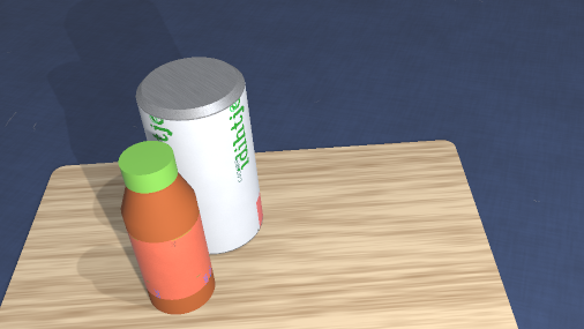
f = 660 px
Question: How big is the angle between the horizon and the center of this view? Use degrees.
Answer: 40

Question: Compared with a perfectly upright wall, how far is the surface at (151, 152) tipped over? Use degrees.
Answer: 90

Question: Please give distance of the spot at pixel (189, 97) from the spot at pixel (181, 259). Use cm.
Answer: 10

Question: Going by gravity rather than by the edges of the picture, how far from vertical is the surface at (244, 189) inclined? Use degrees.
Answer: 0

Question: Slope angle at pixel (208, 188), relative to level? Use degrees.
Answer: 90

